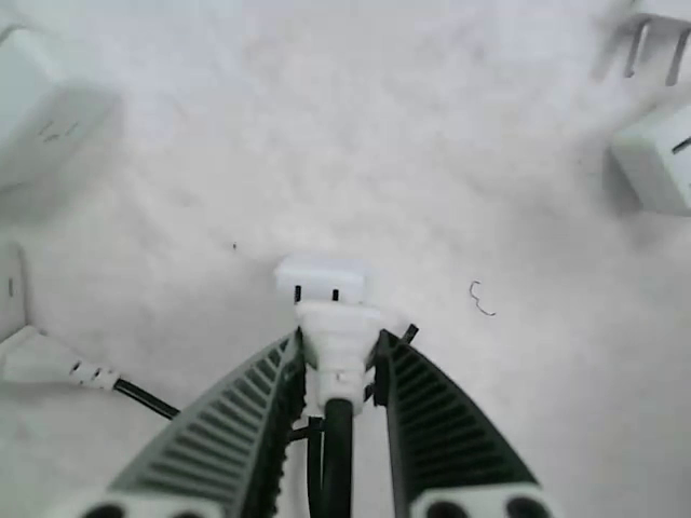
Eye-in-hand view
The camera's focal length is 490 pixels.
Query: the depth at the point at <531, 127>?
(A) 16.1 centimeters
(B) 8.2 centimeters
(C) 62.2 centimeters
(D) 31.7 centimeters
Result: (A)
Query: which of the point at <56, 126> and the point at <219, 274> does the camera see from farther away
(A) the point at <56, 126>
(B) the point at <219, 274>
Result: (B)
Query: What is the depth value of the point at <536, 52>?
(A) 24.4 centimeters
(B) 38.3 centimeters
(C) 60.1 centimeters
(D) 15.6 centimeters
Result: (D)
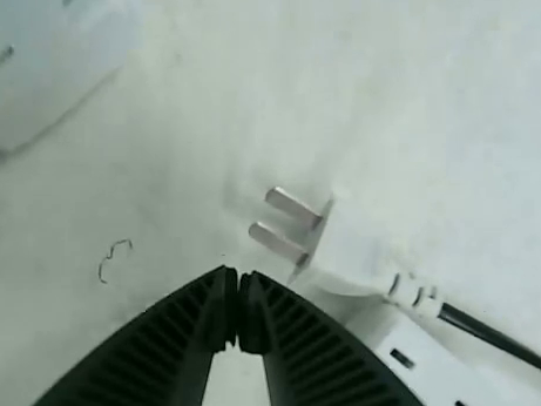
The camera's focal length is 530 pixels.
Query: the depth at the point at <410, 202>?
(A) 15.1 centimeters
(B) 27.3 centimeters
Result: (A)
Query: What is the depth value of the point at <261, 237>?
(A) 14.1 centimeters
(B) 7.4 centimeters
Result: (A)
